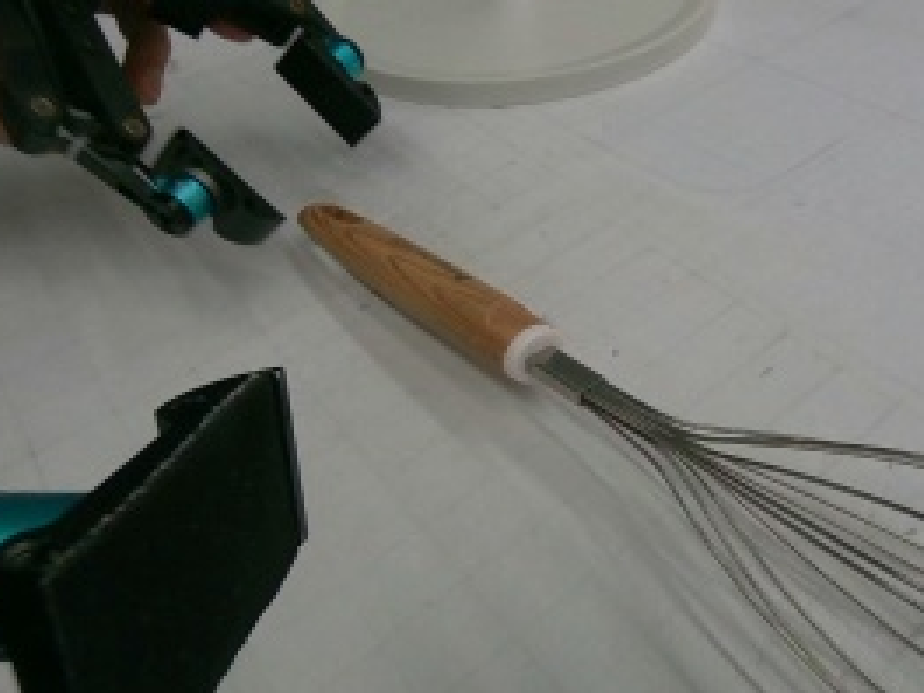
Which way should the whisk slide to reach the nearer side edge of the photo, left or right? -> Right.
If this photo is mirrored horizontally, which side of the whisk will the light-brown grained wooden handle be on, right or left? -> Right.
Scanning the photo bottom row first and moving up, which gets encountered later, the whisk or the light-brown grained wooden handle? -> The light-brown grained wooden handle.
